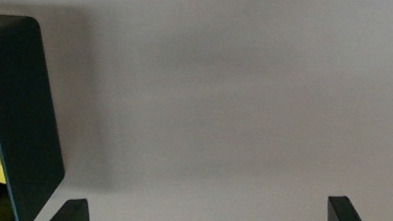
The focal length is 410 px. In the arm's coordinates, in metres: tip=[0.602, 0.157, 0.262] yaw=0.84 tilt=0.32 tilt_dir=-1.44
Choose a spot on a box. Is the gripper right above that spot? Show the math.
Box: at (29, 119)
Spot straight below the gripper: (276, 27)
Error right in the image ~ -0.254 m
Error up in the image ~ -0.097 m
Image right, in the arm's axes = (cos(yaw), sin(yaw)) = (cos(0.84), sin(0.84)) = (0.667, 0.745)
Image up, in the arm's axes = (-sin(yaw), cos(yaw)) = (-0.745, 0.667)
Move = error right * image right + error up * image up = -0.254 * (0.667, 0.745) + (-0.097) * (-0.745, 0.667) = (-0.097, -0.254) m
New position = tip + move = (0.602, 0.157) + (-0.097, -0.254) = (0.505, -0.097) m
Length of the move = sqrt((-0.097)**2 + (-0.254)**2) = 0.272 m
Lined up (within 0.02 m)? 0.272 >= 0.02, so no
